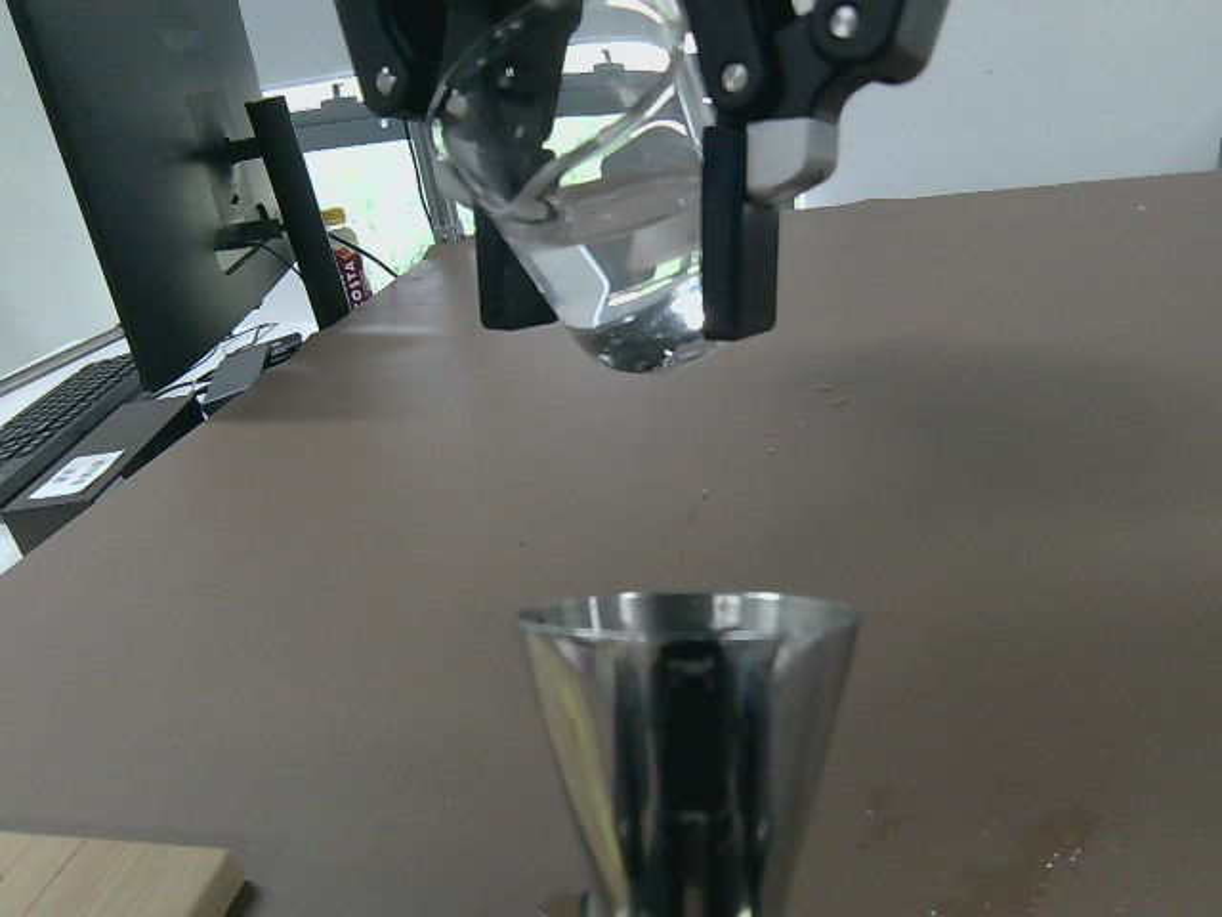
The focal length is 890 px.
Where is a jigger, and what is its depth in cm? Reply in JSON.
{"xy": [690, 705], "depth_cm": 10.2}
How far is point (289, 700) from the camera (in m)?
0.419
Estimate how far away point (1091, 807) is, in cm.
30.6
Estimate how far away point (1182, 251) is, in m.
0.799
